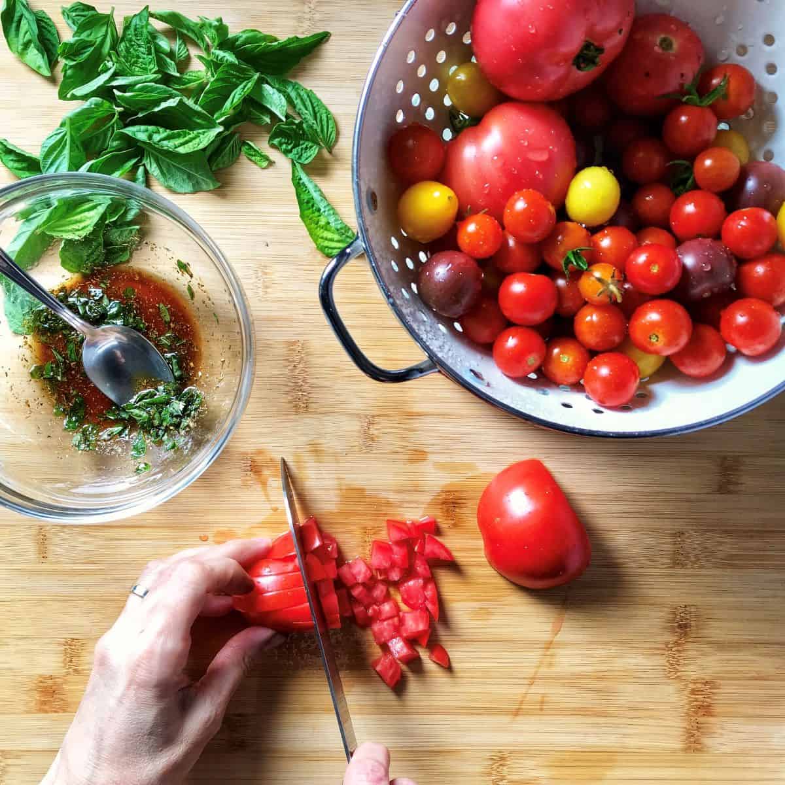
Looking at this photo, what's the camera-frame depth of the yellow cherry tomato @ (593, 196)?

It's 59.6 cm away.

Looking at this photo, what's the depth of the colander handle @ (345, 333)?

It's 57.7 cm away.

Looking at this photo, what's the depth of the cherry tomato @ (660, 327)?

It's 58.4 cm away.

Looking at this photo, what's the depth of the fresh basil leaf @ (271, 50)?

It's 63.9 cm away.

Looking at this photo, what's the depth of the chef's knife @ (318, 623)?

It's 61.6 cm away.

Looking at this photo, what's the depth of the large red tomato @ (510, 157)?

It's 59.1 cm away.

